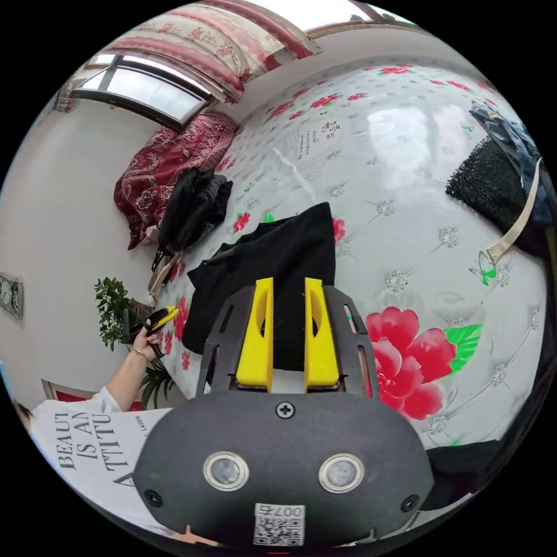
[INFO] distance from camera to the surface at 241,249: 0.447 metres
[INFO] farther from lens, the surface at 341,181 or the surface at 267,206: the surface at 267,206
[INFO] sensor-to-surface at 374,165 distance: 0.277 metres
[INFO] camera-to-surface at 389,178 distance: 0.251 metres
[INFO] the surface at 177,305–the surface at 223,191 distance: 0.610 metres
